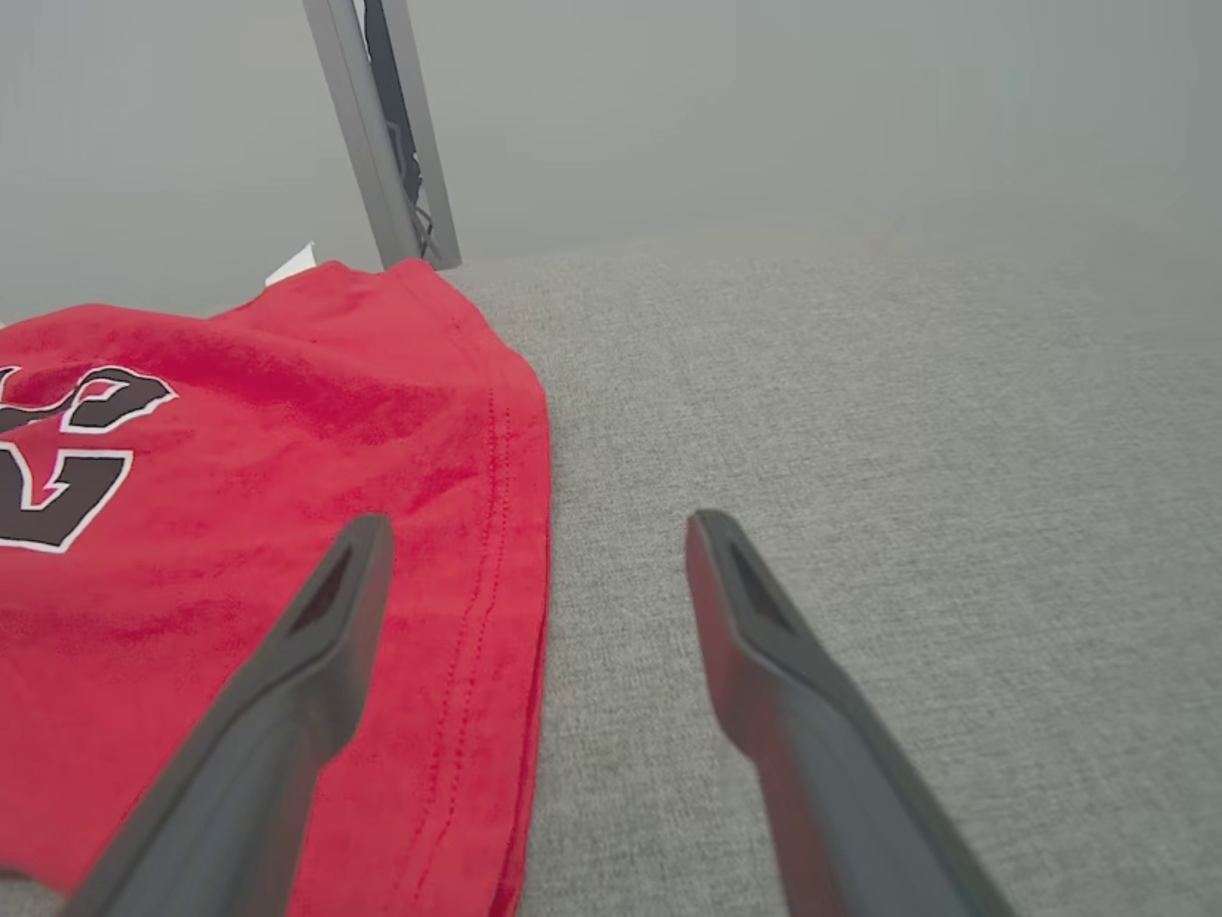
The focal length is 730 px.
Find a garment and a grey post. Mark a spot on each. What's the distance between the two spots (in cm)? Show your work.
Garment: pixel (73, 574), depth ≈ 19.1 cm
Grey post: pixel (367, 70), depth ≈ 56.6 cm
Difference in the image plane ≈ 33.9 cm
Depth difference = 56.6 − 19.1 = 37.5 cm
Straight-line distance = √(difference in the image plane² + depth difference²) = √(33.9² + 37.5²) = 50.6 cm
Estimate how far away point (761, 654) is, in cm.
7.9
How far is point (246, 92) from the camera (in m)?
0.559
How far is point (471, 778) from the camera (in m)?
0.140
